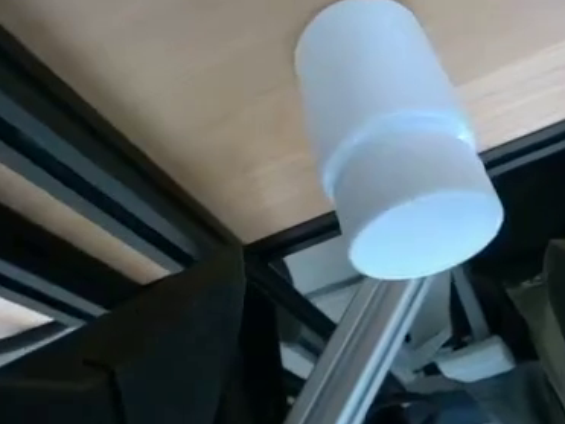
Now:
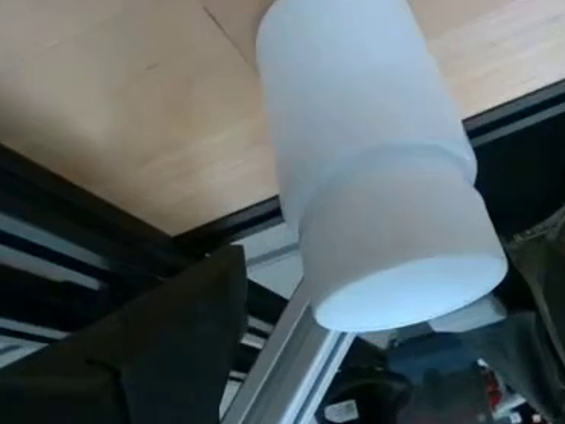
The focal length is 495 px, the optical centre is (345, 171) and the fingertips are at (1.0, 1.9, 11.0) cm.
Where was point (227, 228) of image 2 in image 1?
[286, 240]
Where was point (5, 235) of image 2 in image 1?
[138, 224]
